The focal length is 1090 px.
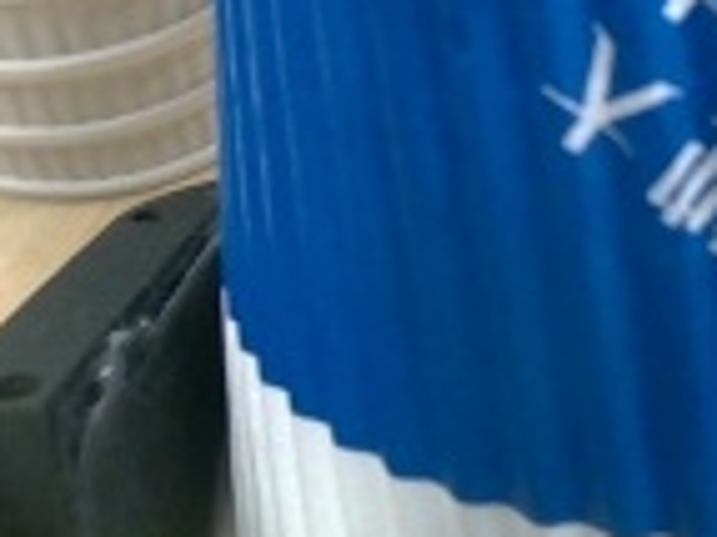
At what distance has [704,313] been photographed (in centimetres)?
4.8

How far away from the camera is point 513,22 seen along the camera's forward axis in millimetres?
45

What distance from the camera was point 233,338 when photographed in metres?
0.07

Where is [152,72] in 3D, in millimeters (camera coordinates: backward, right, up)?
(-157, -28, 28)

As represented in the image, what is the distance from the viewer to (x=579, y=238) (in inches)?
1.88

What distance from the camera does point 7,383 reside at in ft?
0.23

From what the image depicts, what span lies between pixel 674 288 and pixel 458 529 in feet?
0.06

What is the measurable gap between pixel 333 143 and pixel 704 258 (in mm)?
18

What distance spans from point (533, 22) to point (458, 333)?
16mm

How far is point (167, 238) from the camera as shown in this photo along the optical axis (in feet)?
0.29

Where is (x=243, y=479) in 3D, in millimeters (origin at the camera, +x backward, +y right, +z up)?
(-73, -7, -13)

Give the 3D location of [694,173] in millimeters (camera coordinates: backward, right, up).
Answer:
(-45, 15, 4)

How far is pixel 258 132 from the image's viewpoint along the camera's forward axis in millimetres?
58

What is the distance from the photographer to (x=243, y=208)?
2.47 inches

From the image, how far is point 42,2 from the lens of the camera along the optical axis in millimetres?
141

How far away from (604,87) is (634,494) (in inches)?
0.80
